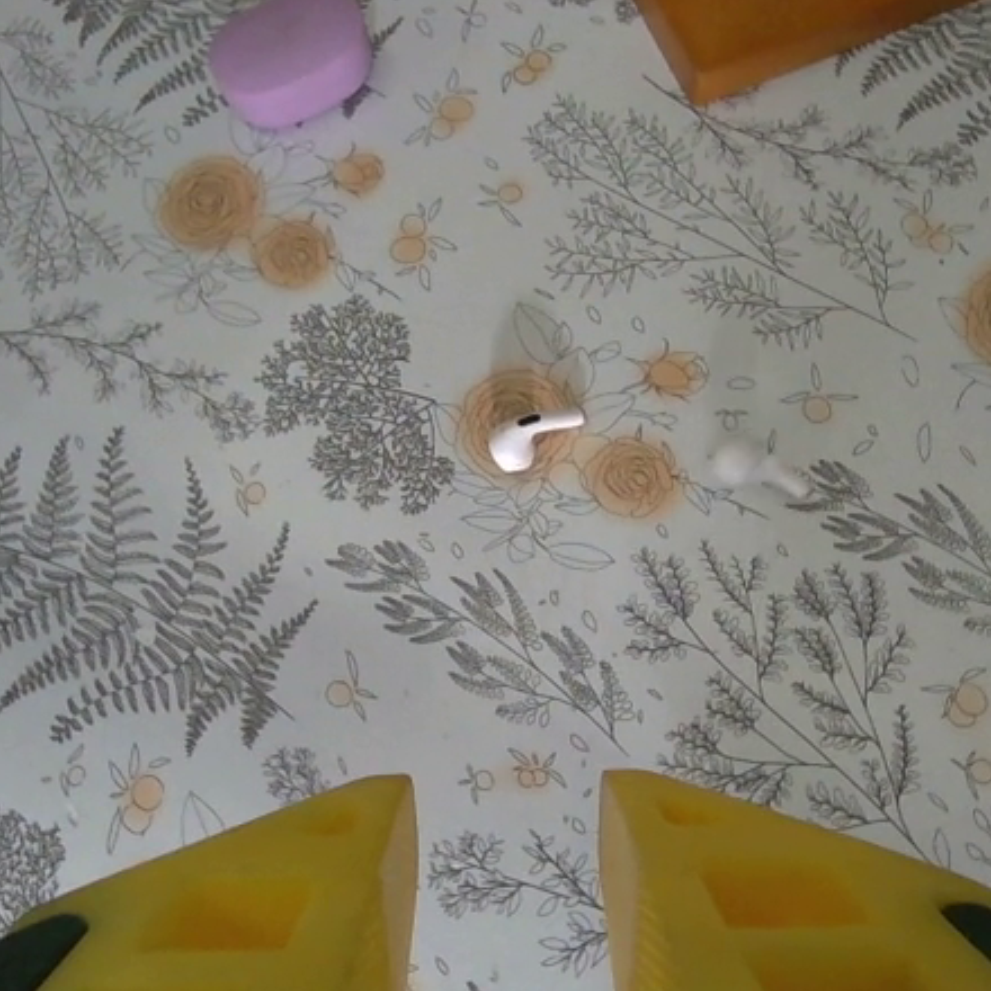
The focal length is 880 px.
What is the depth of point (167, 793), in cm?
27.2
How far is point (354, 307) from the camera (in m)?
0.31
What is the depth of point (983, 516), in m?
0.27
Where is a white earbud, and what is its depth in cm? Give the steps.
Location: (514, 442)
Edge pixels: (495, 463), (560, 410)
Apparent size = √((560 - 495)² + (463 - 410)²) = 84 px
Real size ≈ 2.7 cm
Distance = focal length × real size / apparent size = 880 × 2.7 / 84 = 28.3 cm
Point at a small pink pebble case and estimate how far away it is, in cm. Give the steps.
Location: (293, 55)
Edge pixels: (221, 90), (363, 25)
Apparent size = √((363 - 221)² + (90 - 25)²) = 156 px
Real size ≈ 5.6 cm
Distance = focal length × real size / apparent size = 880 × 5.6 / 156 = 31.6 cm
